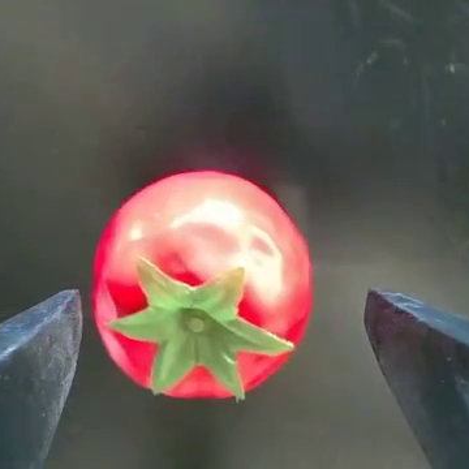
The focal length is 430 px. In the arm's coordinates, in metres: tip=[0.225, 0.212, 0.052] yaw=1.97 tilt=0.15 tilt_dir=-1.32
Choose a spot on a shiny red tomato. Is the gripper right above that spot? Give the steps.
Shiny red tomato: at (203, 283)
Where the gripper would land: (230, 307)
Gap right in the picture: about -0.007 m
Gap up in the picture: about 0.006 m
Picture right, in the arm's axes = (cos(yaw), sin(yaw)) = (cos(1.97), sin(1.97)) = (-0.389, 0.921)
Picture up, in the arm's axes = (-sin(yaw), cos(yaw)) = (-0.921, -0.389)
Move = gap right * picture right + gap up * picture up = -0.007 * (-0.389, 0.921) + 0.006 * (-0.921, -0.389) = (-0.003, -0.009) m
New position = tip + move = (0.225, 0.212) + (-0.003, -0.009) = (0.222, 0.203) m
Distance to move = sqrt((-0.003)^2 + (-0.009)^2) = 0.009 m
Lined up (within 0.02 m)? 0.009 < 0.02, so yes
